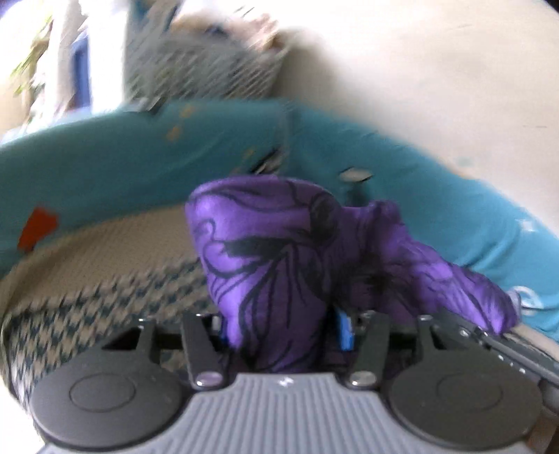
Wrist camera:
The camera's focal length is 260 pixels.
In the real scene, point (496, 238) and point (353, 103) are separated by 398 mm, point to point.
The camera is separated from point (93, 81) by 335 mm.
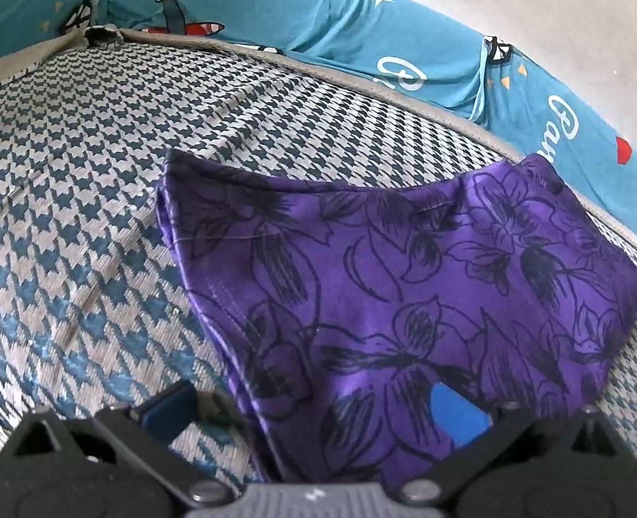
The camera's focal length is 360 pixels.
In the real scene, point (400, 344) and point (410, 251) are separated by 84 mm, point to point.
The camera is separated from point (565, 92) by 479 mm.
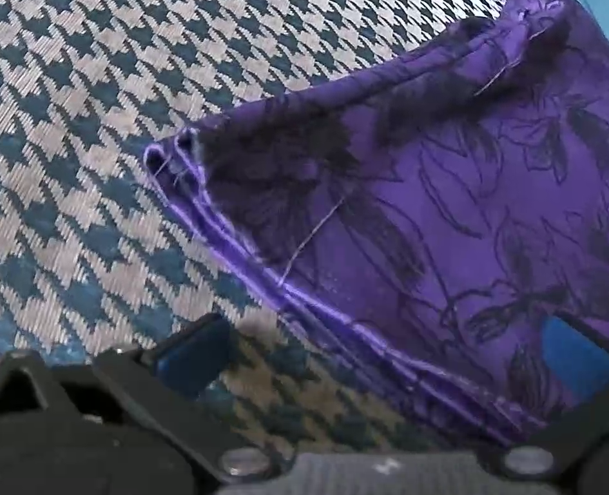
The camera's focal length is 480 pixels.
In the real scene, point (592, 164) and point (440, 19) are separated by 174 mm, point to point.
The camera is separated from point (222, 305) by 164 mm.
